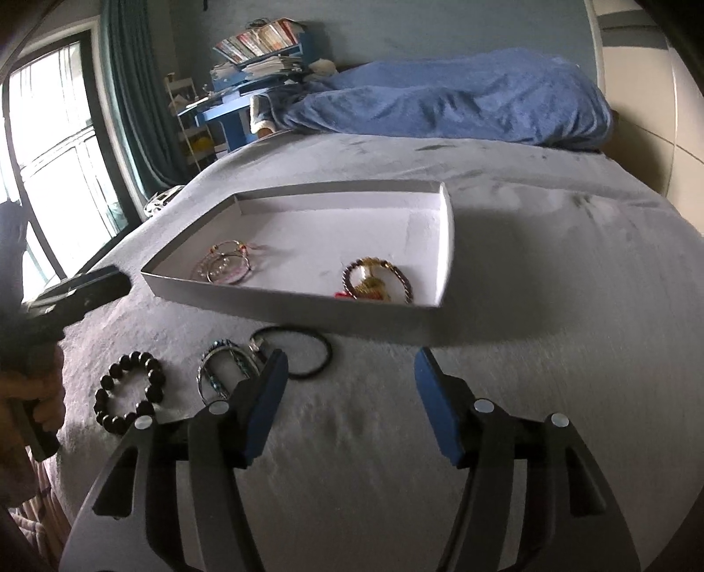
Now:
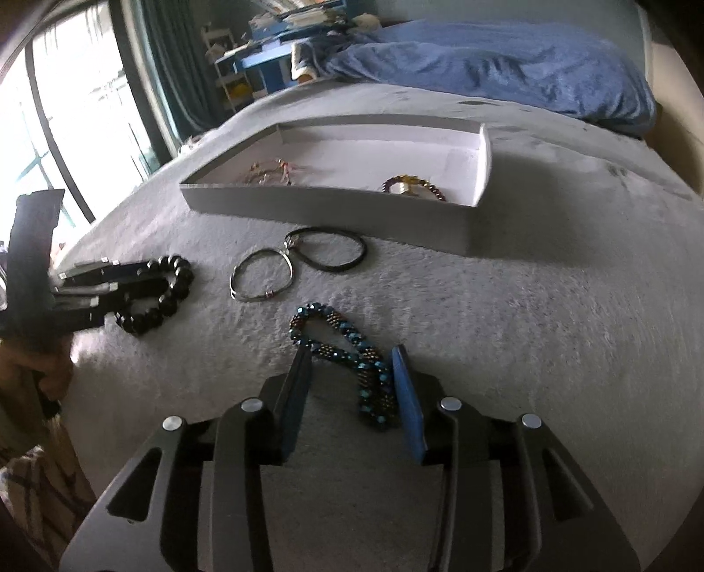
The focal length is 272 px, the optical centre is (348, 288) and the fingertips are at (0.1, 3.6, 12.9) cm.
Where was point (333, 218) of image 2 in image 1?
[296, 318]
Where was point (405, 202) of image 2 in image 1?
[367, 306]
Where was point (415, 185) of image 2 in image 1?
[376, 266]
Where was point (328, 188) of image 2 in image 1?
[288, 291]
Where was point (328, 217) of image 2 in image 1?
[291, 317]
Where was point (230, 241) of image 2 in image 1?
[196, 339]
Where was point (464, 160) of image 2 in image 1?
[425, 226]
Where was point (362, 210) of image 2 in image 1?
[324, 311]
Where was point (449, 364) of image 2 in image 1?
[422, 466]
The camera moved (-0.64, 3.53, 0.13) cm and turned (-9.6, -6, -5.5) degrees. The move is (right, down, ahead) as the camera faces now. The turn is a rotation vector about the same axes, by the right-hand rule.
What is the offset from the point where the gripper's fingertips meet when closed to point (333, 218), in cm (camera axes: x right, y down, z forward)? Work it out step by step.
In image 1: (296, 318)
Lens distortion: small
Corrected for the turn = (296, 318) rotated by (9.6, 6, 5.5) degrees = (325, 269)
Parallax in y = 269 - 218 = 51 px
Pixels from centre = 269 - 288 = -19 px
Depth = (focal length * move down - pixels from centre * move ahead) / parallax = (272 * 3.53 - (-19) * 0.13) / 51 = (960.16 - (-2.47)) / 51 = 962.63 / 51 = 18.9 cm
Right of the camera = (x - centre x) * depth / focal length = (333 - 348) * 18.9 / 272 = -1.0 cm
Down from the camera = (y - centre y) * depth / focal length = (218 - 288) * 18.9 / 272 = -4.9 cm
From the fingertips = (right, down, depth) - fingertips = (-1.0, -4.9, 18.9) - (0.1, 3.6, 12.9) = (-1.1, -8.5, 6.0) cm
Between the fingers? no
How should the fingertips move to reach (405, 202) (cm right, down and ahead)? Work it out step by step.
In image 1: (367, 306)
Lens distortion: too large to triangulate
Depth by eye ≈ 14.6 cm
Right of the camera ≈ 3.2 cm
Down from the camera ≈ -4.9 cm
From the fingertips = (right, down, depth) - fingertips = (3.2, -4.9, 14.6) - (0.1, 3.6, 12.9) = (3.1, -8.5, 1.7) cm
Between the fingers? no
